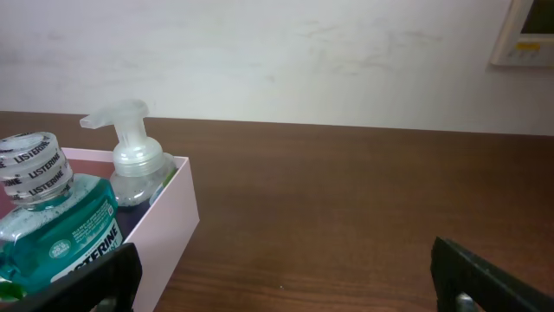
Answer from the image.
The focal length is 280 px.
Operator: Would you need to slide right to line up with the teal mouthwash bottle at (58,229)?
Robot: nope
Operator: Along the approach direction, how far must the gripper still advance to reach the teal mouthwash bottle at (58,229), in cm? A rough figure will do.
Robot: 6
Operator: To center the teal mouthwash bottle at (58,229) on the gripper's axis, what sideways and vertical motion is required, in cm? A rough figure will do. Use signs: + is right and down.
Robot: -13, 4
